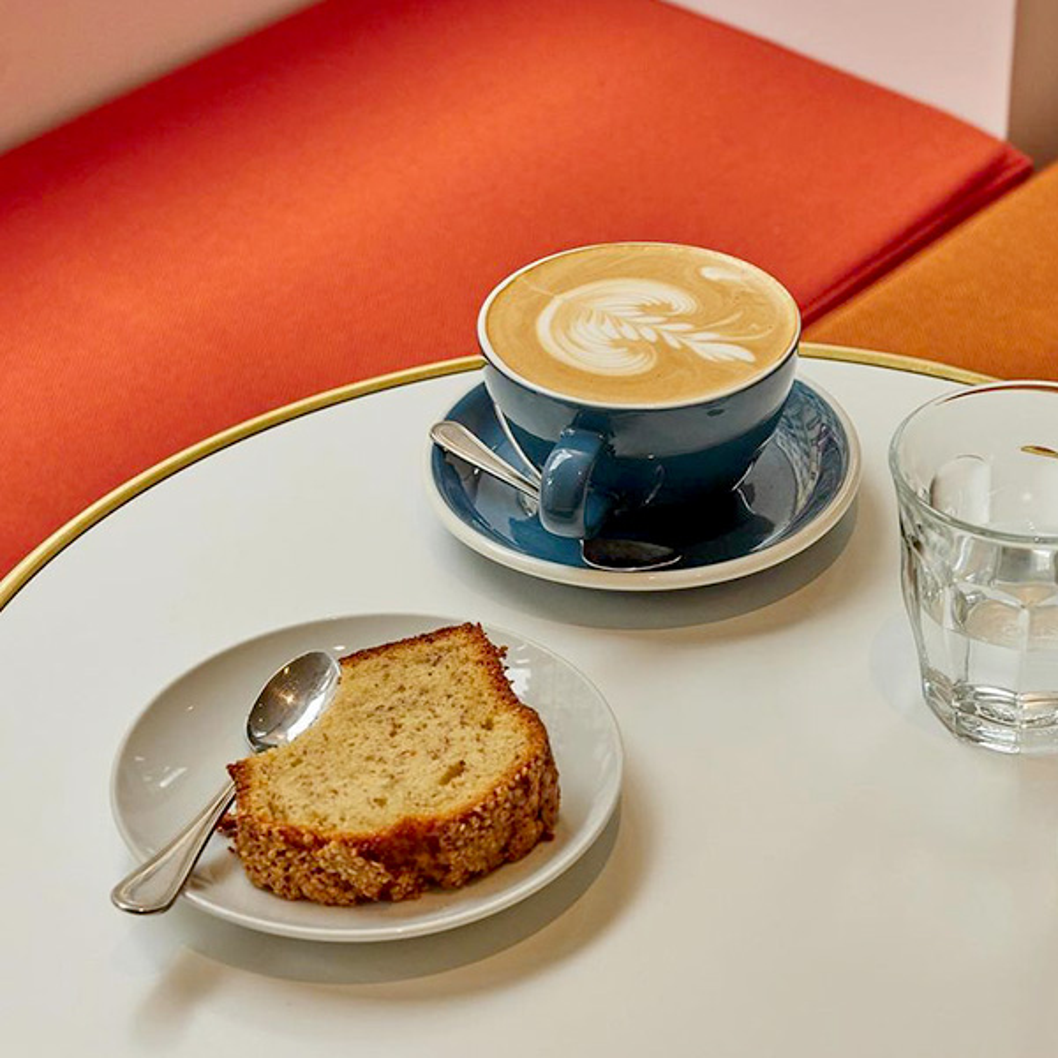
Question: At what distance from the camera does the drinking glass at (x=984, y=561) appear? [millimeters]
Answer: Approx. 792 millimeters

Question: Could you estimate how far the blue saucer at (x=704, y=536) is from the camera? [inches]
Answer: Approx. 35.3 inches

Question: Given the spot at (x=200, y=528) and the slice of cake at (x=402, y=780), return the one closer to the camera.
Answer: The slice of cake at (x=402, y=780)

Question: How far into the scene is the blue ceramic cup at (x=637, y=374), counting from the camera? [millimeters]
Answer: Approx. 876 millimeters

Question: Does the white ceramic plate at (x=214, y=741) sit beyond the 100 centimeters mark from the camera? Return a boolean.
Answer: False

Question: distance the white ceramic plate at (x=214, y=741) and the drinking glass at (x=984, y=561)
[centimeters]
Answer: Approx. 25.8 centimeters

